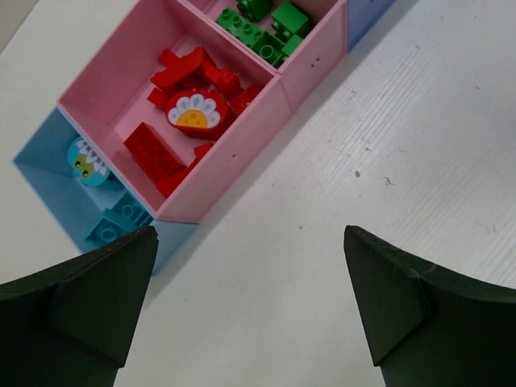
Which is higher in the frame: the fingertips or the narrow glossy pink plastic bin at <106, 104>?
the narrow glossy pink plastic bin at <106, 104>

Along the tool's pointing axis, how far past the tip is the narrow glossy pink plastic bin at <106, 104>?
about 20.8 cm

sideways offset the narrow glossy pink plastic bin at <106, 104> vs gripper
left 15.8 cm

